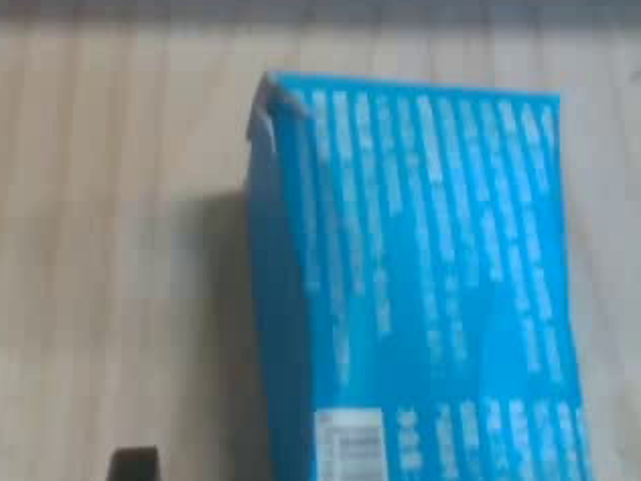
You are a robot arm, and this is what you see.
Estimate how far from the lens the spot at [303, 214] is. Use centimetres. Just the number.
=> 21.6
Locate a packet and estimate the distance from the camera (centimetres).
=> [429, 370], 20.0 cm
